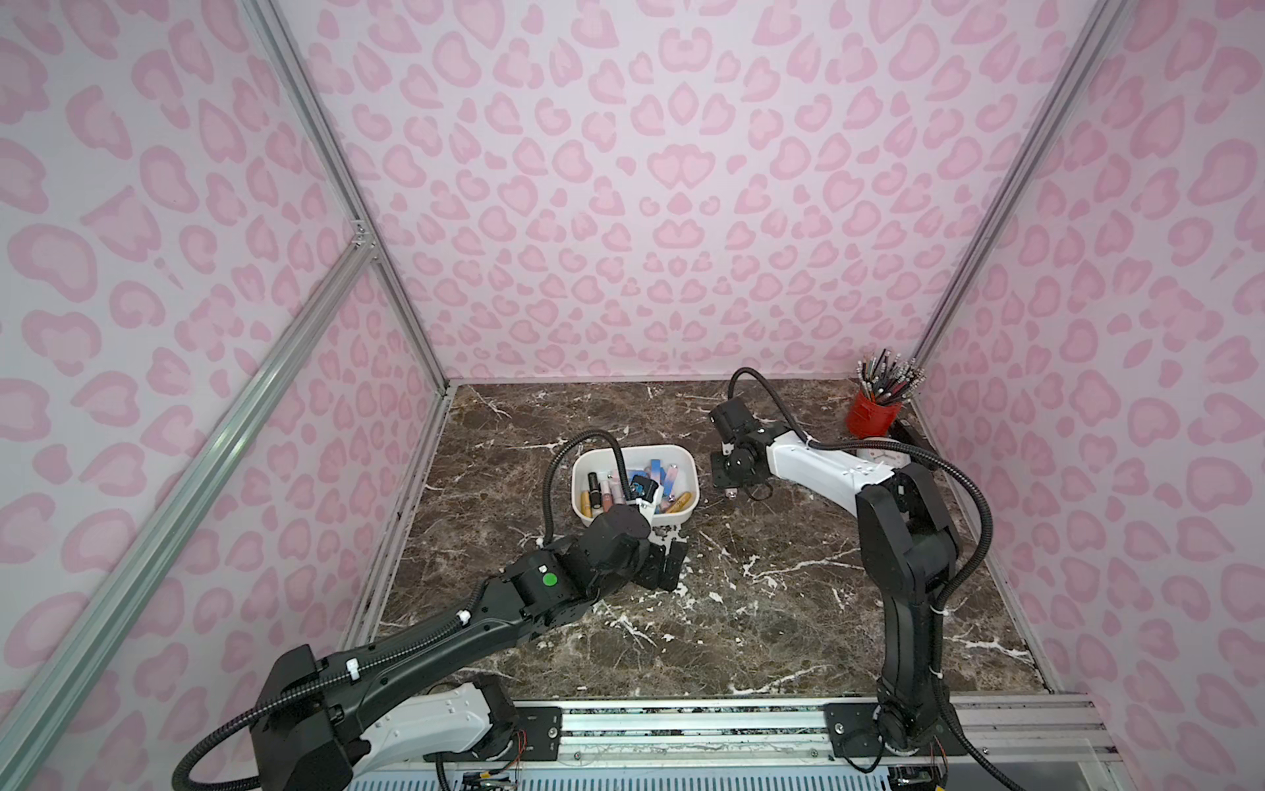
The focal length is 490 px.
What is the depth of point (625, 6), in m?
0.730
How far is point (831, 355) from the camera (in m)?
1.235
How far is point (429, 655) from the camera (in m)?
0.455
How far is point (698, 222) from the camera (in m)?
0.976
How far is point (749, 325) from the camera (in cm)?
115.9
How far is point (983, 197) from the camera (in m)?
0.927
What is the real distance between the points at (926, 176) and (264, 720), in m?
1.204
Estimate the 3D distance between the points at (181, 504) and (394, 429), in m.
0.533
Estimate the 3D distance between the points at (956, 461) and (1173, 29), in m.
0.765
